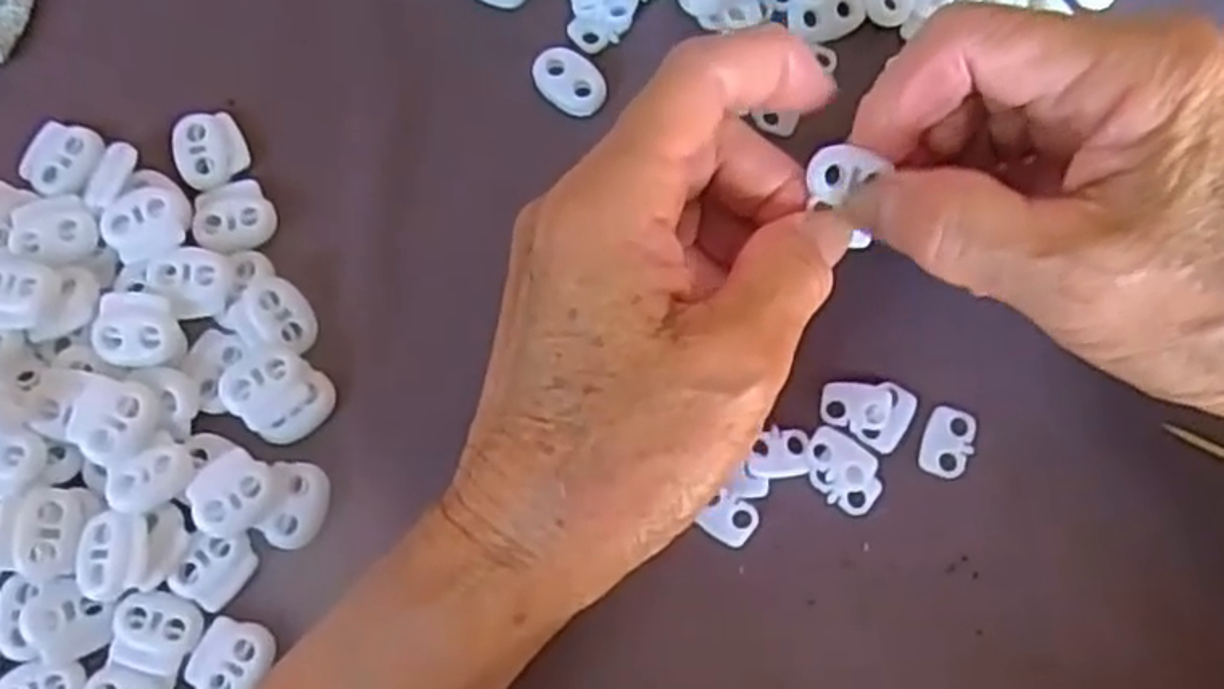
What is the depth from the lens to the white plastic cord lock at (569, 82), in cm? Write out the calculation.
Edge pixels: (538, 55), (601, 107)
Actual size across the line of sight: about 2.3 cm
Size in pixels = sqrt((601 - 538)^2 + (107 - 55)^2) = 82 px
Focal length: about 1010 px
Depth = focal length * actual size / size in pixels = 1010 * 2.3 / 82 = 28.3 cm
